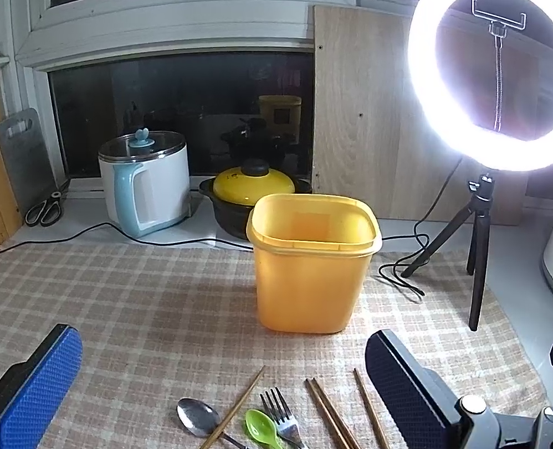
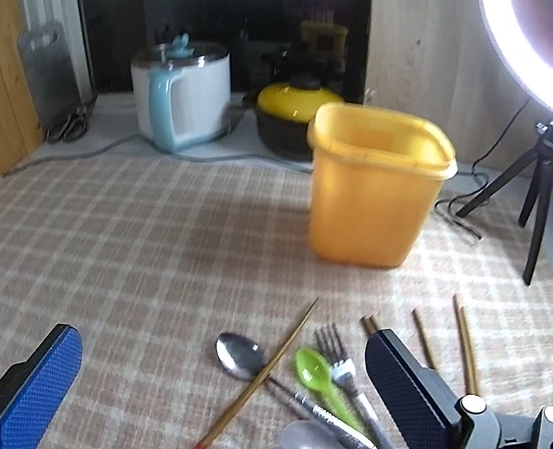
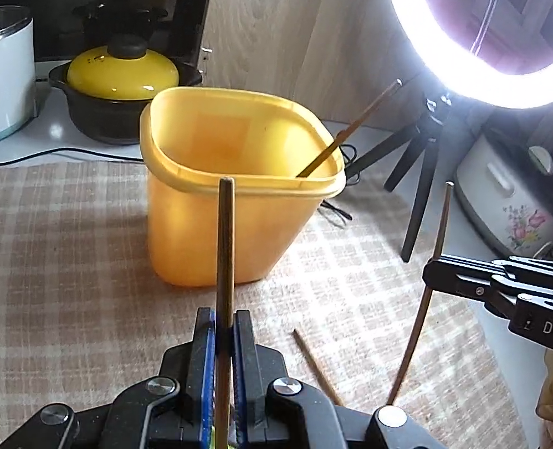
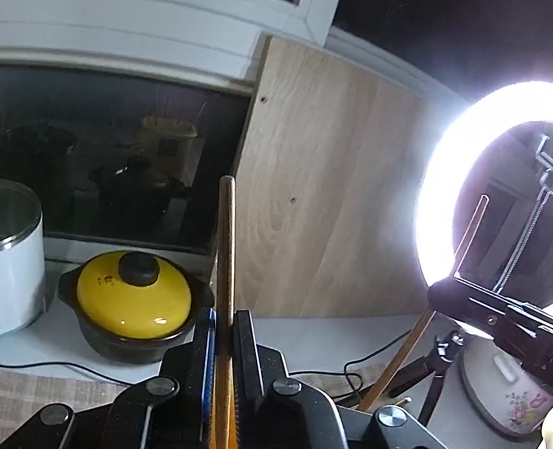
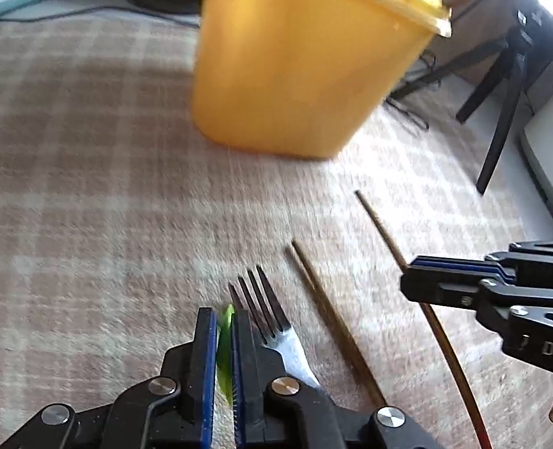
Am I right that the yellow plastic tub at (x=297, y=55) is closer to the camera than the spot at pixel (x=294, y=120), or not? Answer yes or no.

Yes

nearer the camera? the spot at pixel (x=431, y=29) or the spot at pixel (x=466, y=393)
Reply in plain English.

Out of the spot at pixel (x=431, y=29) and the spot at pixel (x=466, y=393), closest to the camera is the spot at pixel (x=431, y=29).

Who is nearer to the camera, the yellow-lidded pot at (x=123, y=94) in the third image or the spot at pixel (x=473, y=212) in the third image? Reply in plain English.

Between the spot at pixel (x=473, y=212) in the third image and the yellow-lidded pot at (x=123, y=94) in the third image, the nearer to the camera turns out to be the yellow-lidded pot at (x=123, y=94) in the third image.

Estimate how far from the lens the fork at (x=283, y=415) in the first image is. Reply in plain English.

The depth of the fork at (x=283, y=415) in the first image is 0.308 metres.

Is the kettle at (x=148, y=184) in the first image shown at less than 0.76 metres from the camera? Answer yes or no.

Yes

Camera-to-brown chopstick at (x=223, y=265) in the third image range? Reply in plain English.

Measured from the camera, the brown chopstick at (x=223, y=265) in the third image is 0.109 metres away.

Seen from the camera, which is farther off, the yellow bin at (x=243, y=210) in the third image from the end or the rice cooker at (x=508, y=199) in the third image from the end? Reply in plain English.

Between the yellow bin at (x=243, y=210) in the third image from the end and the rice cooker at (x=508, y=199) in the third image from the end, the object deeper in the scene is the rice cooker.

